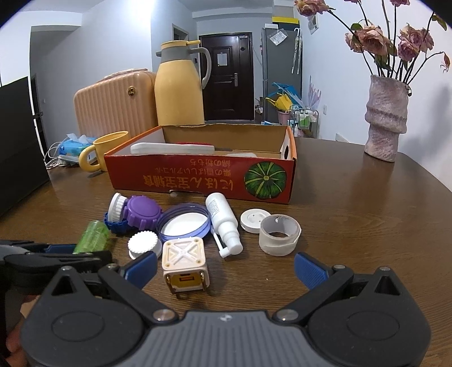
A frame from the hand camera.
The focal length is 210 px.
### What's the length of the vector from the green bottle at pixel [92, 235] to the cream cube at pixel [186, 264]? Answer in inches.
Approx. 5.0 in.

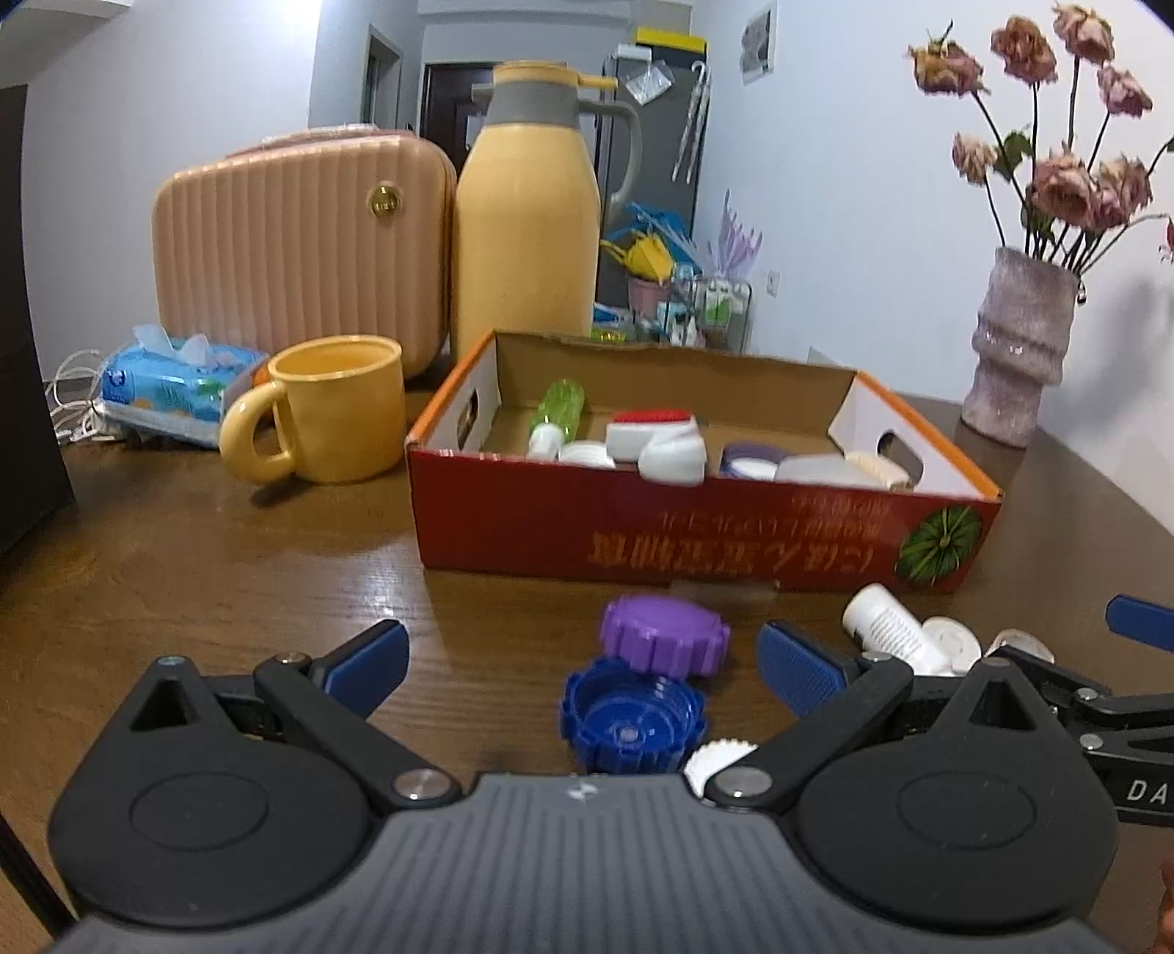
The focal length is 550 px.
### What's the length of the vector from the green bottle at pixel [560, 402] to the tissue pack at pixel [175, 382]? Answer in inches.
Approx. 12.2 in.

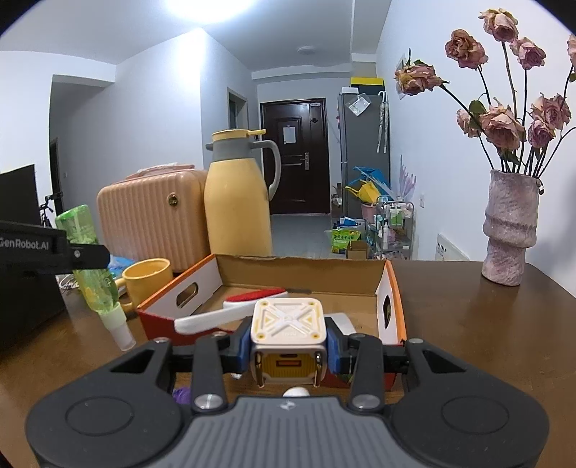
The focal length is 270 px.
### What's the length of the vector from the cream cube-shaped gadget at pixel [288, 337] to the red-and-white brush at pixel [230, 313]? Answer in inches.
Approx. 7.7 in.

